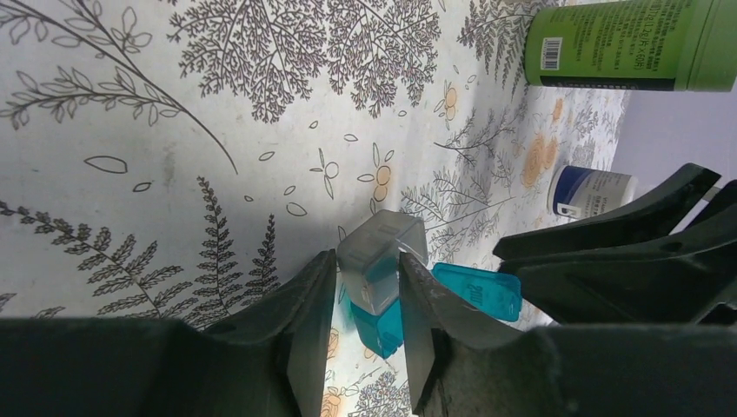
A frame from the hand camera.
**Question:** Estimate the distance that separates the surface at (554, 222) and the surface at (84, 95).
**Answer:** approx. 423 millimeters

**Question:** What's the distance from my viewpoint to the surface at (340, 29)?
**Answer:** approx. 129 millimeters

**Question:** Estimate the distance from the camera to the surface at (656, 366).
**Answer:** approx. 32 millimeters

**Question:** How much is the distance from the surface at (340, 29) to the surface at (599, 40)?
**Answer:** approx. 171 millimeters

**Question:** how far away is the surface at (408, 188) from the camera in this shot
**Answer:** approx. 184 millimeters

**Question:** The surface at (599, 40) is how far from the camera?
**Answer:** approx. 214 millimeters

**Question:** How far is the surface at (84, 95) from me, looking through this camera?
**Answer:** approx. 82 millimeters

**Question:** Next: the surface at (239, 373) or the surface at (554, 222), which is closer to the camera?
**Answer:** the surface at (239, 373)

